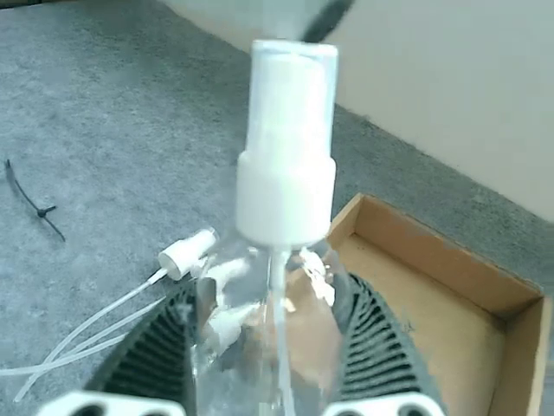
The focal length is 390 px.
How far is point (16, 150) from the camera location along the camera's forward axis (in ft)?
1.10

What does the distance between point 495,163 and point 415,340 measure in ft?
0.78

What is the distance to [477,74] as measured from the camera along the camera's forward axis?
0.39 metres

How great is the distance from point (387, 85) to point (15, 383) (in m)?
0.43

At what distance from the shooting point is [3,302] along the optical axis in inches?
9.38

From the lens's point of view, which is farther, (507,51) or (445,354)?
(507,51)

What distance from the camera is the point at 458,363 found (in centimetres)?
26.5

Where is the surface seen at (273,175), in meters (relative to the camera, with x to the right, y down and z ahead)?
(-0.003, -0.007, 0.087)

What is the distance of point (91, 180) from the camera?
0.33m

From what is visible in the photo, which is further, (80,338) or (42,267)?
(42,267)

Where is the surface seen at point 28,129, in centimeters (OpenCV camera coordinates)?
(-23.6, -7.2, 35.7)

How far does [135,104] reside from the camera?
417 mm

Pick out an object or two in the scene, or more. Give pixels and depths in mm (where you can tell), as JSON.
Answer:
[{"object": "clear bottle", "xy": [264, 347]}, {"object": "black zip tie", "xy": [30, 204]}, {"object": "box", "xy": [450, 287], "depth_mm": 308}]

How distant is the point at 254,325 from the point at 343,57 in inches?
17.13

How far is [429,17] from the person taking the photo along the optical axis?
39.2 cm

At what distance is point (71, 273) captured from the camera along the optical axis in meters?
0.26

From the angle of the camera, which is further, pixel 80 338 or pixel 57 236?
pixel 57 236

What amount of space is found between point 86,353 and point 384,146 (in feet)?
1.16
